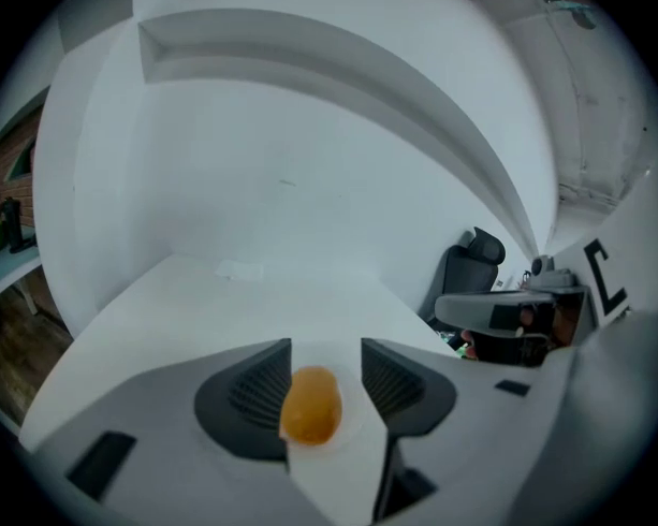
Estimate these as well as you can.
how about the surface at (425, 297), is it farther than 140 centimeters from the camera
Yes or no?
No.
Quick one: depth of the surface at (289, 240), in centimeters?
Roughly 52.2 centimeters.
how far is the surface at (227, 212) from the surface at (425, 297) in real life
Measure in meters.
Roughly 1.051 meters.
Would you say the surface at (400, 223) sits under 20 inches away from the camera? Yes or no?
No.
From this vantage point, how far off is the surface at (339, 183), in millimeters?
Roughly 491 millimeters.
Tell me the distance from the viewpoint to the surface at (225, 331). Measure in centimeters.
Roughly 25.4 centimeters.
